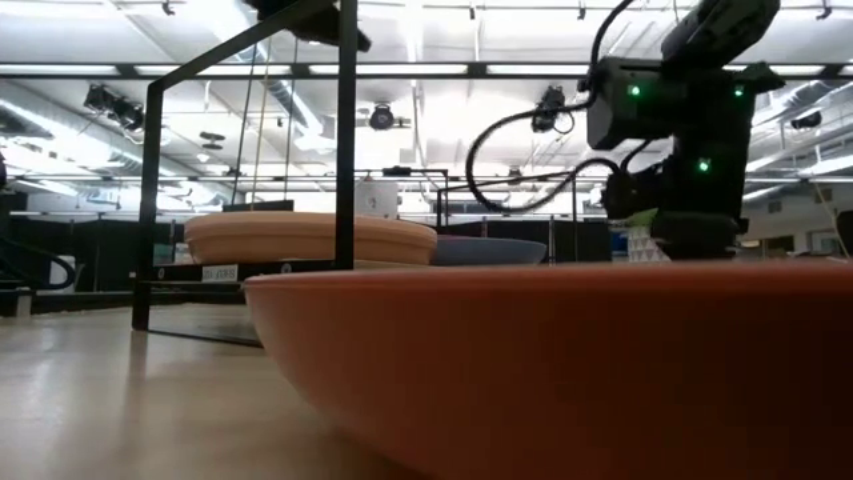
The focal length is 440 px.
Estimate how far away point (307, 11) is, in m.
0.378
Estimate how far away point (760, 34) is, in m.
0.353
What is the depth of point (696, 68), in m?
0.388
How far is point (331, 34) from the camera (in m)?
0.384
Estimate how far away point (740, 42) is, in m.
0.354
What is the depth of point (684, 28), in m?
0.377
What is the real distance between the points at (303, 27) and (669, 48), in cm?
33.1
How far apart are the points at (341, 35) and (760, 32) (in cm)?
34.8
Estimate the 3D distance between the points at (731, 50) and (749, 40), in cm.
1.4
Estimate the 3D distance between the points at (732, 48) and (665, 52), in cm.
5.9
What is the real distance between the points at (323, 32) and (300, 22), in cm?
2.0
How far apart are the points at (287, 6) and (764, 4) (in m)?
0.394
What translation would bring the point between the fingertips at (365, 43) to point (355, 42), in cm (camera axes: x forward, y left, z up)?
-1.1, 0.8, -0.4
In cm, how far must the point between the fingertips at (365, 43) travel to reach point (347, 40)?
2.0
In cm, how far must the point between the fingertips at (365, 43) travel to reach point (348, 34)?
2.0
